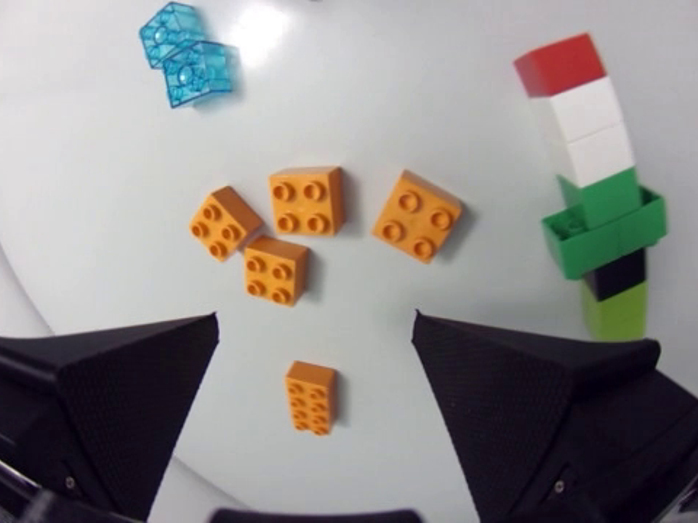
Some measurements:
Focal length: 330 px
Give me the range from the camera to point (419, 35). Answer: about 12.4 centimetres
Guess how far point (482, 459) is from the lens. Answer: about 6.5 centimetres
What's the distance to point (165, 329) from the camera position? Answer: about 7.7 centimetres
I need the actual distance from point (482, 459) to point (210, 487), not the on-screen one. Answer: about 63.9 centimetres
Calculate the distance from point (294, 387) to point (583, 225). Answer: about 19.9 centimetres
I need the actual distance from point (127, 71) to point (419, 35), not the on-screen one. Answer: about 19.7 centimetres
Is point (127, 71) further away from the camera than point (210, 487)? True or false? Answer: false
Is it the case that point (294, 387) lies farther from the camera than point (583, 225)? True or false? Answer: true
